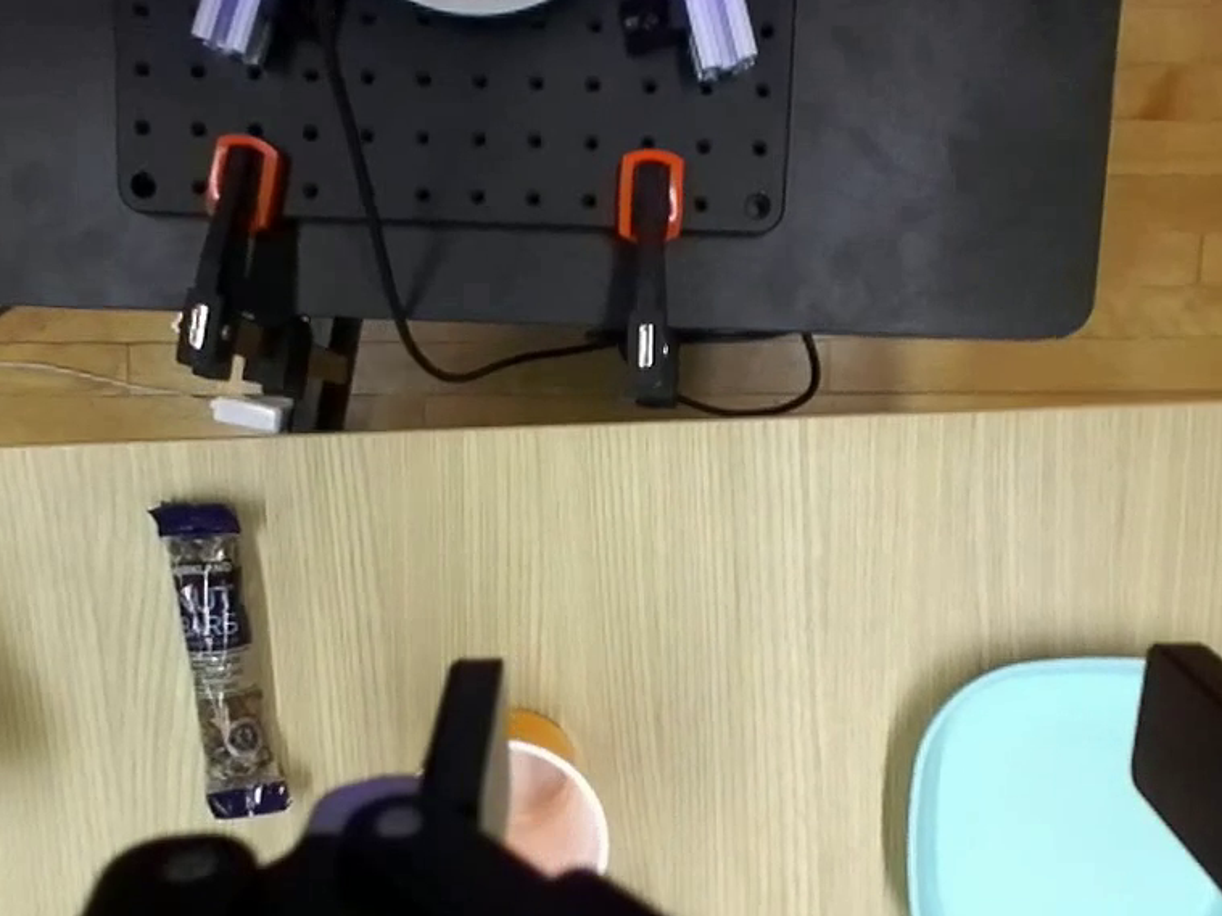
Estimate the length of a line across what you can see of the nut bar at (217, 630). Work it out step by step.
Real span ≈ 16.3 cm
Endpoints: (192, 501), (254, 816)
Span in the image = √((254 - 192)² + (816 - 501)²) = 321 px
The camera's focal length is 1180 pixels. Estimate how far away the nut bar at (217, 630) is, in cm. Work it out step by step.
Distance = focal length × real span / span in the image = 1180 × 16.3 / 321 = 59.9 cm
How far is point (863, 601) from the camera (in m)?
0.60
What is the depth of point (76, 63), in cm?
53.7
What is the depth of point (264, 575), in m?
0.60
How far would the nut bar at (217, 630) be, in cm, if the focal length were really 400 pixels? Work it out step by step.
Distance = focal length × real span / span in the image = 400 × 16.3 / 321 = 20.3 cm
